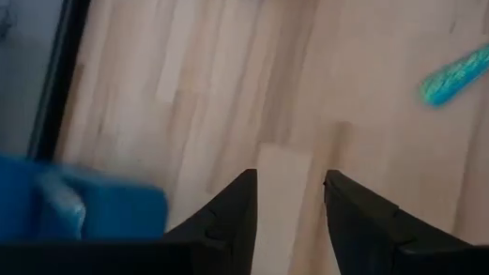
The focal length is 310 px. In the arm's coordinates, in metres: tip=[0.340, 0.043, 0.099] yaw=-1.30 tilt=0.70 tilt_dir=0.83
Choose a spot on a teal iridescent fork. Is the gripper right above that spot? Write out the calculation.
Teal iridescent fork: at (447, 81)
Where the gripper would land: (350, 195)
Gap right in the image ≈ 0.065 m
Gap up in the image ≈ 0.068 m
Image right, in the arm's axes = (cos(yaw), sin(yaw)) = (cos(-1.30), sin(-1.30)) = (0.267, -0.964)
Image up, in the arm's axes = (-sin(yaw), cos(yaw)) = (0.964, 0.267)
Move = gap right × image right + gap up × image up = 0.065 × (0.267, -0.964) + 0.068 × (0.964, 0.267) = (0.083, -0.045) m
Target = tip + move = (0.340, 0.043) + (0.083, -0.045) = (0.423, -0.002) m
Distance to move = √(0.083² + (-0.045)²) = 0.094 m
Lined up (within 0.02 m)? 0.094 ≥ 0.02, so no
